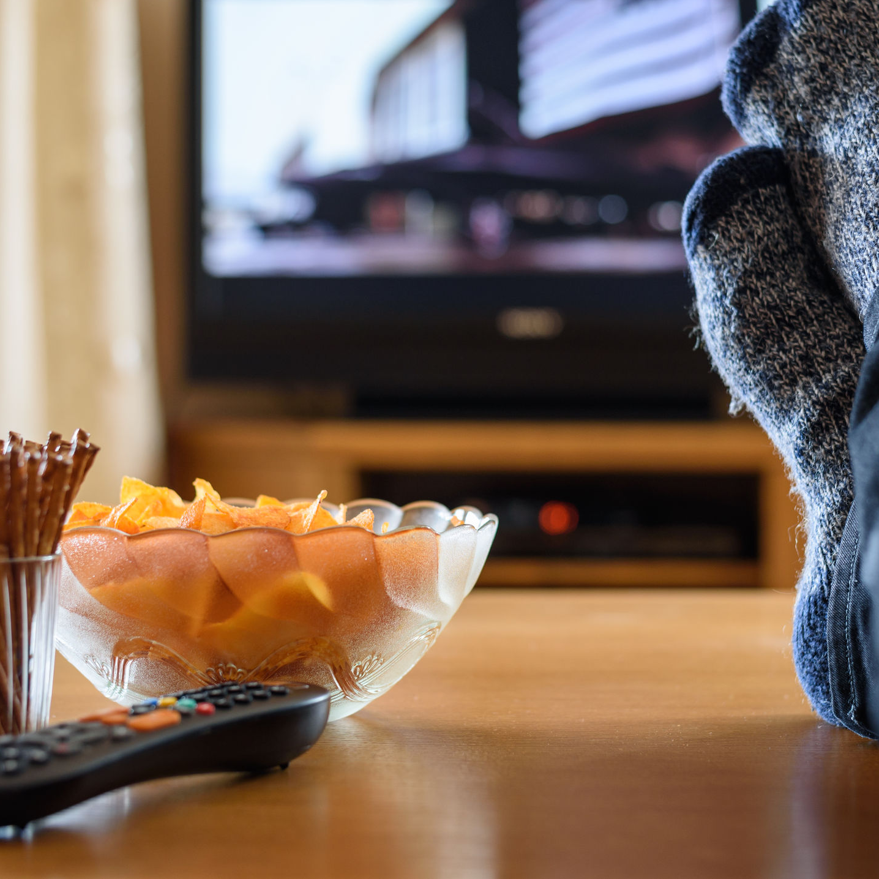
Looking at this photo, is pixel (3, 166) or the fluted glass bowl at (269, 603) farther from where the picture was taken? Pixel (3, 166).
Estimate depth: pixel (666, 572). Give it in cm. 269.3 cm.
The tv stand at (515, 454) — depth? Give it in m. 2.705 m.
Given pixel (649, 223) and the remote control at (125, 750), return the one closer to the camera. The remote control at (125, 750).
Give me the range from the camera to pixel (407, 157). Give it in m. 2.911 m.
